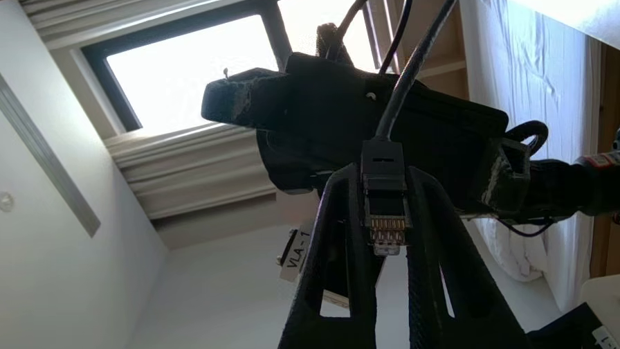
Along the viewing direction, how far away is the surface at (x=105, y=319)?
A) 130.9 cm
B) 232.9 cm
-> B
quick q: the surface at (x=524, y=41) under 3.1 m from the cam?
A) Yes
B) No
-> A
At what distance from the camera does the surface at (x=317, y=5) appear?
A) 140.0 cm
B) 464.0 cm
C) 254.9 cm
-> C
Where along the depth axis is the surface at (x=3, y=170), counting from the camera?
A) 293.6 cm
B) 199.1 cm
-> B
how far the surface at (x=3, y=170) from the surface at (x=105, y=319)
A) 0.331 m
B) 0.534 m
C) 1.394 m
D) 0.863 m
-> D
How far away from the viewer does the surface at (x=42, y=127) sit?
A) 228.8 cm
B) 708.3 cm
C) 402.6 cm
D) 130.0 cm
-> A
